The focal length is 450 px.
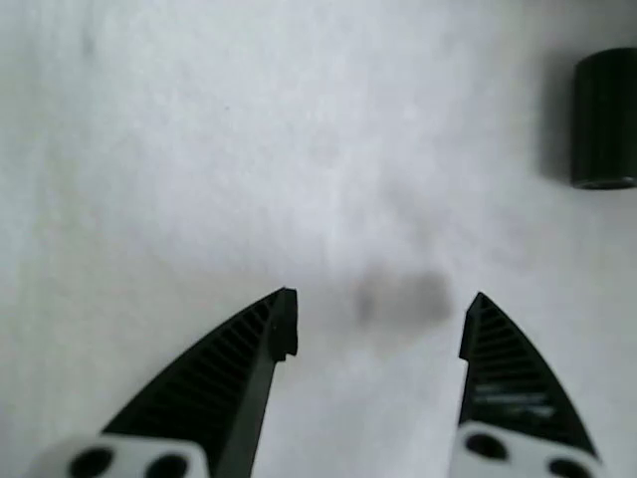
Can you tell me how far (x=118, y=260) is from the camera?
0.137 metres

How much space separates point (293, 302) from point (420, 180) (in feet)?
0.171

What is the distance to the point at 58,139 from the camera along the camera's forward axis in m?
0.140

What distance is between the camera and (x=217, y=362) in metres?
0.100

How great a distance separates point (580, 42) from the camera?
13.4 cm

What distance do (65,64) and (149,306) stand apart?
0.080m

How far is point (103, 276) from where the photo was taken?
13.7 cm

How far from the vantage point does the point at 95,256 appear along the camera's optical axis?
138mm

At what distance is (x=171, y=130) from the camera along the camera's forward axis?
13.8 centimetres

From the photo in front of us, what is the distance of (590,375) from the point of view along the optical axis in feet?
0.424

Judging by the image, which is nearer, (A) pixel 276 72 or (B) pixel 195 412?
(B) pixel 195 412

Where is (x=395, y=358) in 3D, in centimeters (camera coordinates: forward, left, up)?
(13.2, -2.3, -3.5)

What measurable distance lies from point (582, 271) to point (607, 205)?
21mm

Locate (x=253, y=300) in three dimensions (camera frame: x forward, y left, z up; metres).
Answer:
(0.135, 0.020, -0.019)

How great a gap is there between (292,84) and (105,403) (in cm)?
11.2

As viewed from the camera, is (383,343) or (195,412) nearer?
(195,412)

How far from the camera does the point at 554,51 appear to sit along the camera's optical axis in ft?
0.439

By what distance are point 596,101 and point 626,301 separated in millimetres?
57

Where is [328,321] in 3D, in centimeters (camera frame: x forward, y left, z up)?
(13.4, -0.3, -2.5)

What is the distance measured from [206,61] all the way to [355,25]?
47mm
